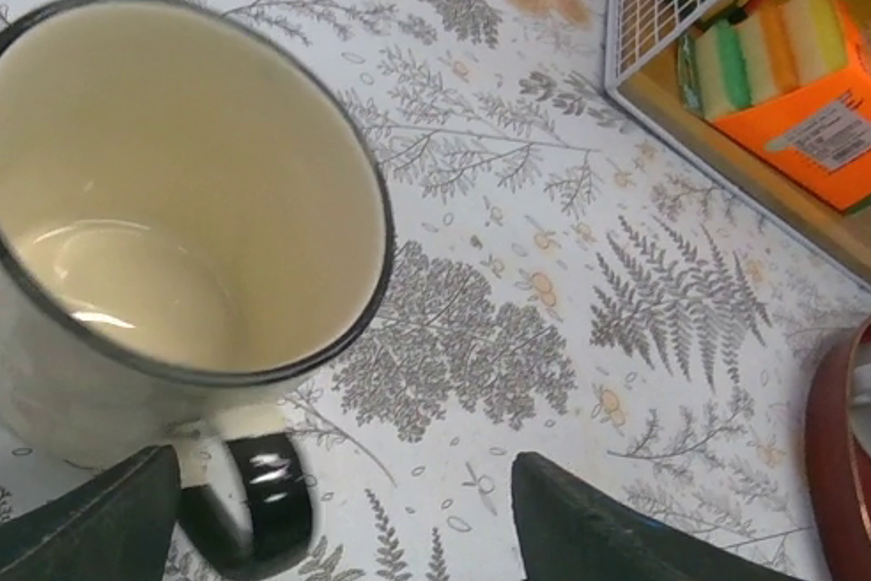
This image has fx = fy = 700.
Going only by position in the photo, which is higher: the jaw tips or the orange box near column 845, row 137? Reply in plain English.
In the photo, the orange box near column 845, row 137 appears higher than the jaw tips.

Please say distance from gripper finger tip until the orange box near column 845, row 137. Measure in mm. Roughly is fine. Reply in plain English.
About 424 mm from the orange box near column 845, row 137.

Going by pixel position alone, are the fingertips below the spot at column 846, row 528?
No.

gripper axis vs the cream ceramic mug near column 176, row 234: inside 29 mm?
No.

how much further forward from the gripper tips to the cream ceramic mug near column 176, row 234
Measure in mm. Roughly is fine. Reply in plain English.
Close to 84 mm.

